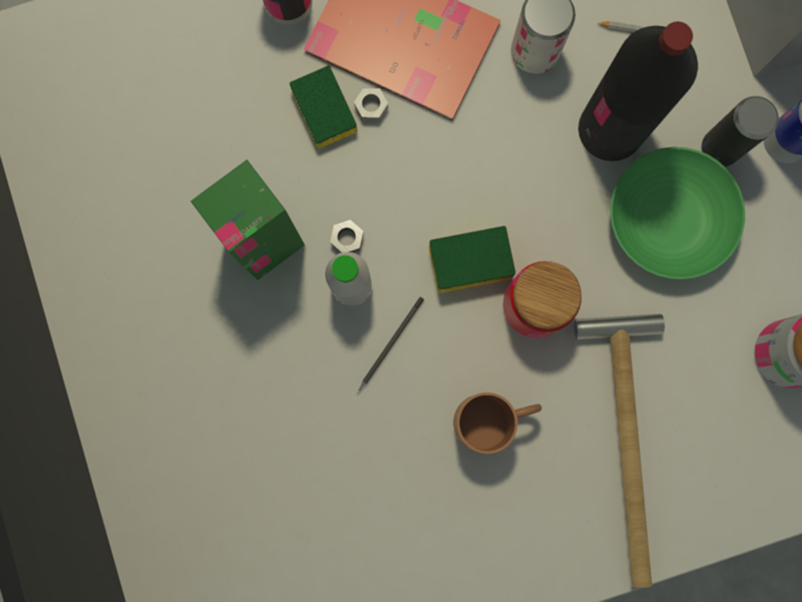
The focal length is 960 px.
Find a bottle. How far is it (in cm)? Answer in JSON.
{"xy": [638, 90], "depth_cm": 103.1}
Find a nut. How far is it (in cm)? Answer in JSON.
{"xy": [342, 228], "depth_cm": 123.8}
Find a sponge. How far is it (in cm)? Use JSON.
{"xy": [323, 106], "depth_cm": 124.7}
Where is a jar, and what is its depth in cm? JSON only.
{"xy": [542, 299], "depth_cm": 113.6}
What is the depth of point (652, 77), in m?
1.012
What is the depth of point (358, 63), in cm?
127.3
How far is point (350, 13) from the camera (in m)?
1.281
